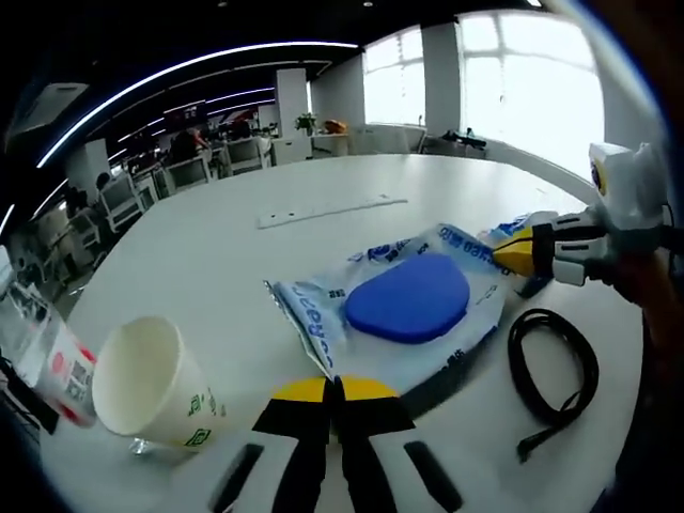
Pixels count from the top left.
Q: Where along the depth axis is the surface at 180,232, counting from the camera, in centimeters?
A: 39.3 cm
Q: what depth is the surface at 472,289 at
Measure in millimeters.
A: 180 mm
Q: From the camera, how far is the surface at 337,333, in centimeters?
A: 13.7 cm
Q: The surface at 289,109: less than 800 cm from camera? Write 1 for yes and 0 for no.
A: 1
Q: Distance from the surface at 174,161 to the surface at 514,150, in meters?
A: 3.703 m
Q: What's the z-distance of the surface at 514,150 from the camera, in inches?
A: 56.4 in
